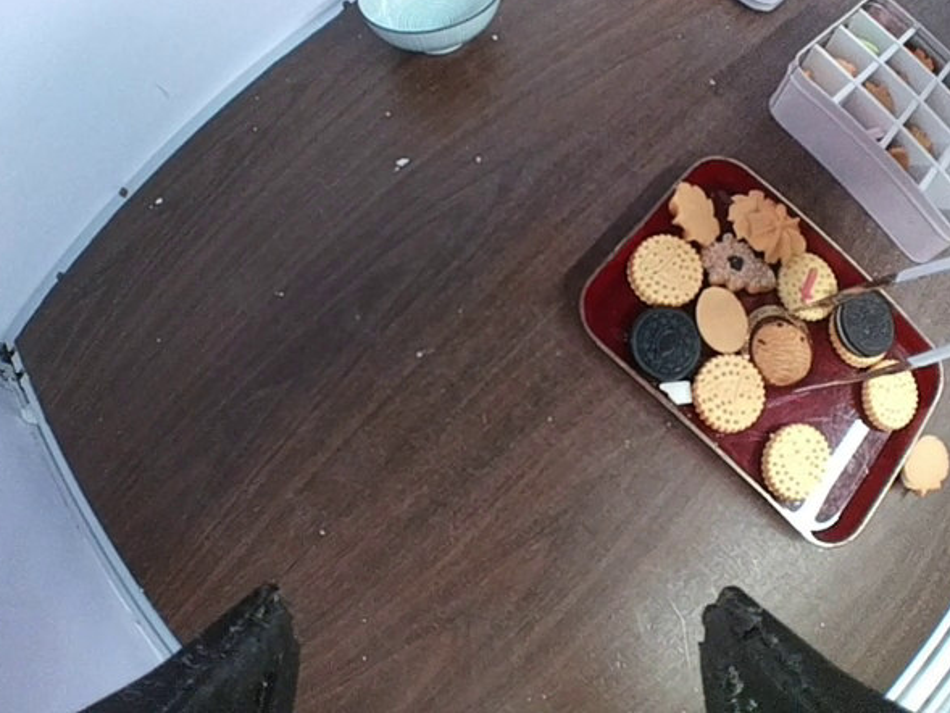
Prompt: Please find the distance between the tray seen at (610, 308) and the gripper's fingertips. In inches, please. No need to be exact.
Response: roughly 10 inches

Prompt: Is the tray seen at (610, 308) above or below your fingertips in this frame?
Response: above

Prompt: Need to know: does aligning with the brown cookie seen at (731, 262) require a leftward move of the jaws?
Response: no

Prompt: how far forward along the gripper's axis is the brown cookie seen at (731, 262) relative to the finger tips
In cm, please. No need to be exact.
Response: roughly 26 centimetres

